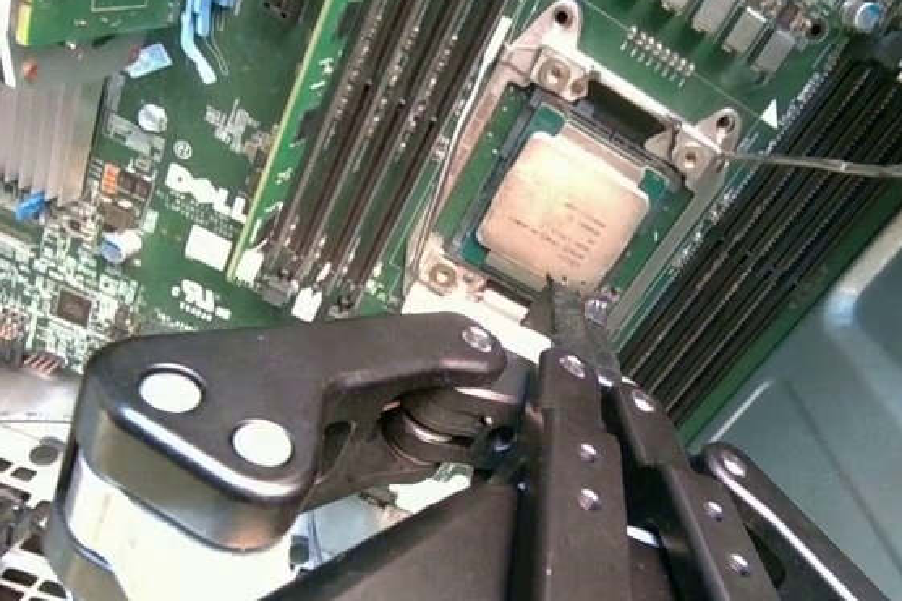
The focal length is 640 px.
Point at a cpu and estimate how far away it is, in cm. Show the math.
Pixel: (561, 206)
Edge pixels: (502, 181), (619, 255)
Size in pixels = √((619 - 502)² + (255 - 181)²) = 138 px
Actual size ≈ 4.3 cm
Depth = focal length · actual size / size in pixels = 640 · 4.3 / 138 = 19.9 cm
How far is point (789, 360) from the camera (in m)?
0.218
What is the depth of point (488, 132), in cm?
19.0
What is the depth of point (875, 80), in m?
0.176
